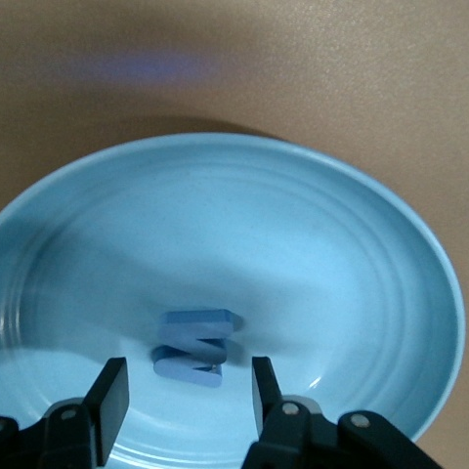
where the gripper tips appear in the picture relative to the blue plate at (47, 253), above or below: Below
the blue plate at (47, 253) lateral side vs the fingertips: Left
